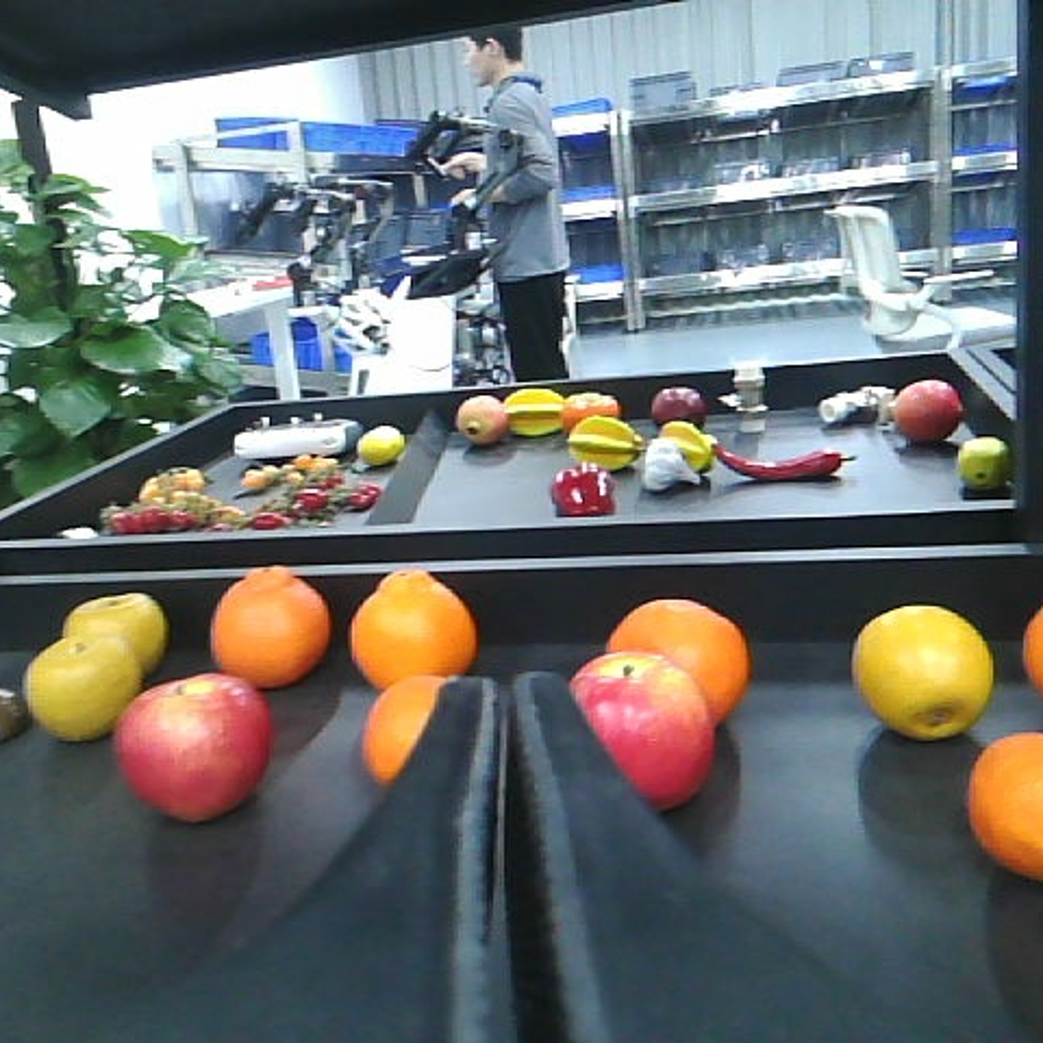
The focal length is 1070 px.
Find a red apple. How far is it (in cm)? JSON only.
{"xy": [192, 739], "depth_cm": 66.5}
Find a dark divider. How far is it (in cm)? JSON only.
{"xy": [626, 946], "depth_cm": 6.8}
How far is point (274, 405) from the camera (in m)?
1.761
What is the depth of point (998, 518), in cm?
88.7
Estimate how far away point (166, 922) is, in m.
0.597
